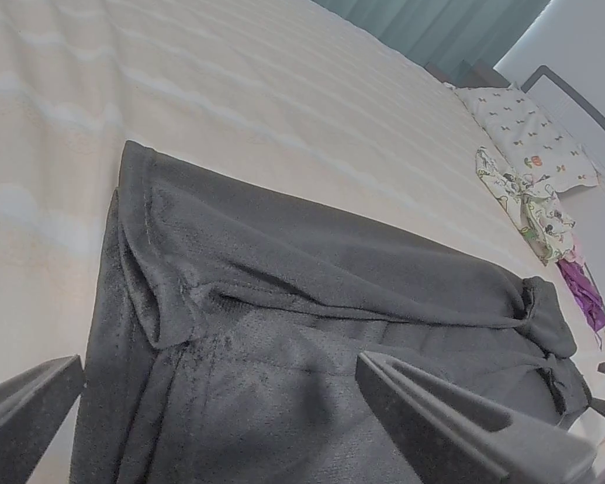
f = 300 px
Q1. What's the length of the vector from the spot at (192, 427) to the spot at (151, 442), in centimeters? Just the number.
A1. 1.5

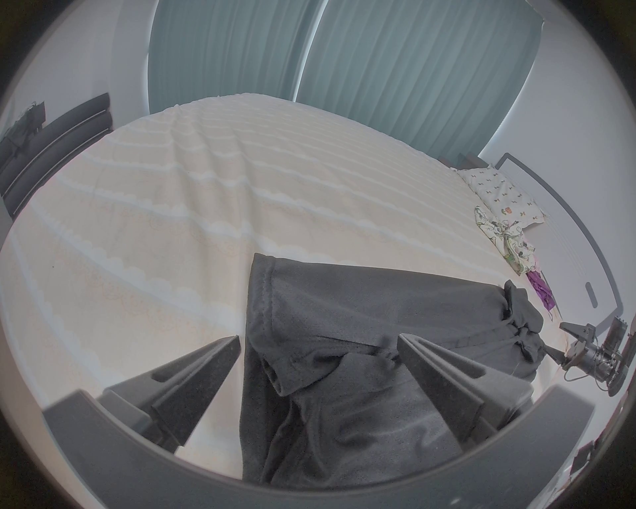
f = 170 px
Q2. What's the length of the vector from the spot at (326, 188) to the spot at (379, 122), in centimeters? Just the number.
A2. 144.6

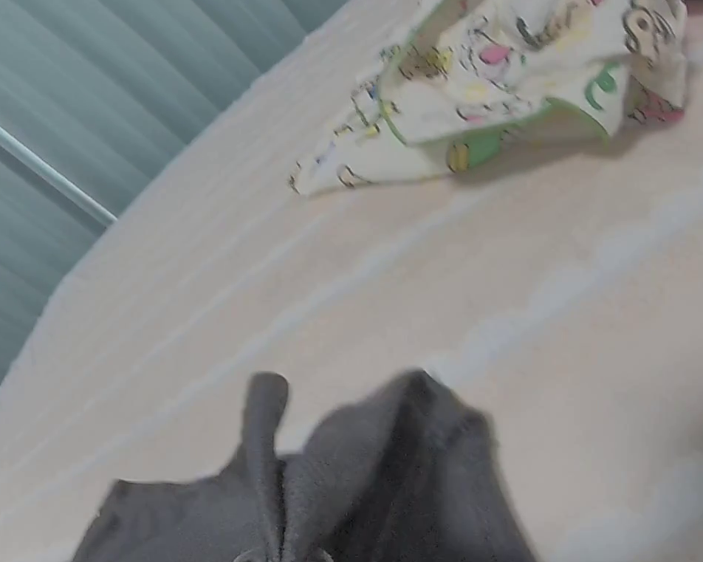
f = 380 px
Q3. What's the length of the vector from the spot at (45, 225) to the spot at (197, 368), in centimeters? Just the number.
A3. 168.5

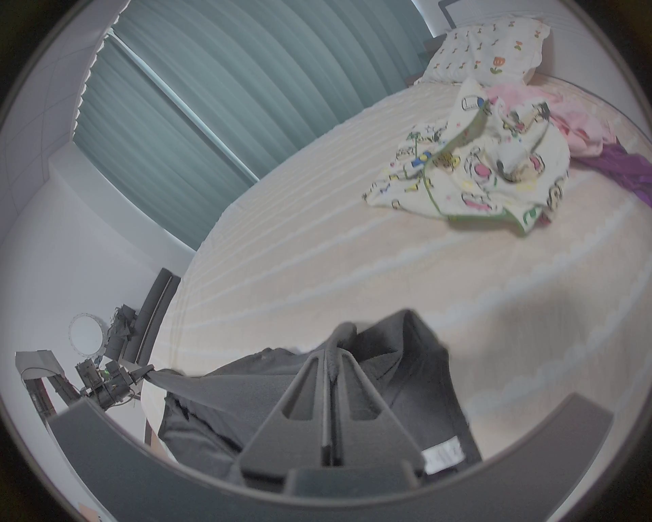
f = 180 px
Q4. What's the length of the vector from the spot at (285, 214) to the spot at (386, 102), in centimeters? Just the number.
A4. 80.1

